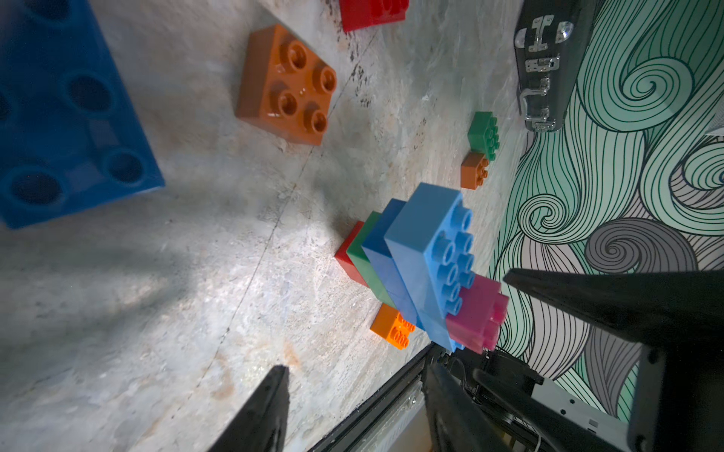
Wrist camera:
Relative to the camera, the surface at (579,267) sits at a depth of 62.6 cm.
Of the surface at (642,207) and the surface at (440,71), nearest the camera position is the surface at (440,71).
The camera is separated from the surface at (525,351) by 69.2 cm.
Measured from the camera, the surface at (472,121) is 31.7 cm away.
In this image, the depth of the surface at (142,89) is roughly 8.2 cm.
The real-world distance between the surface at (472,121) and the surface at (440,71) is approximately 11.4 cm.
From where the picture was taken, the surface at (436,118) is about 24.2 cm away.
